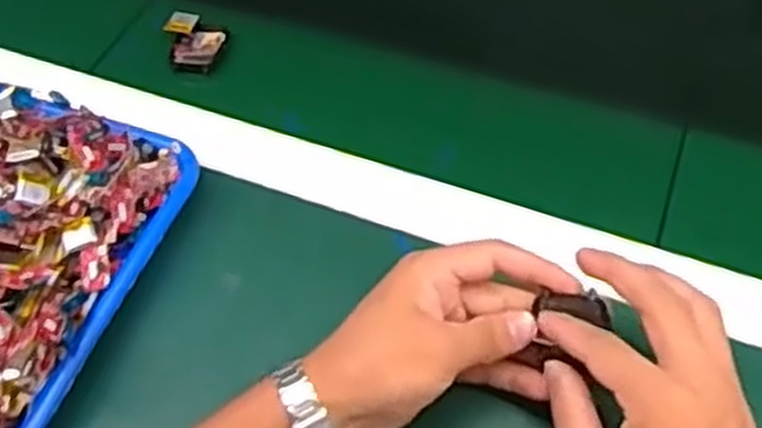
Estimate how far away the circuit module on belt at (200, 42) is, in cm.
68.0
